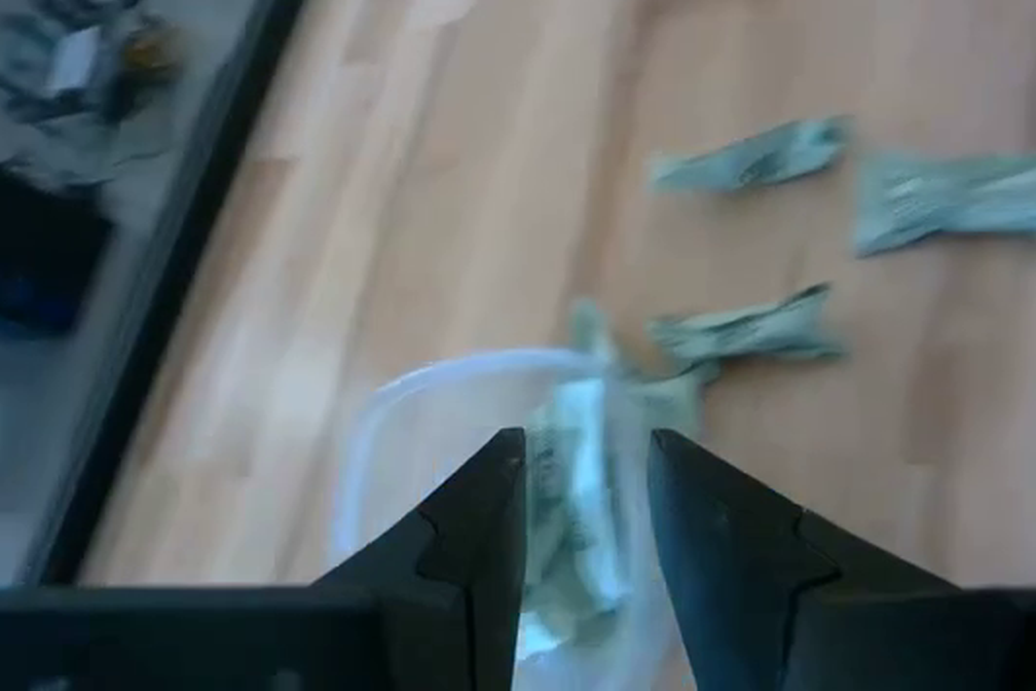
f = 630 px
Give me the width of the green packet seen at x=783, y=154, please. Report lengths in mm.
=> 14 mm.
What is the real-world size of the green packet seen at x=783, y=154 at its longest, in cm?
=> 5.8 cm.
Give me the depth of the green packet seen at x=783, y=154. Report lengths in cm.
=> 18.5 cm.
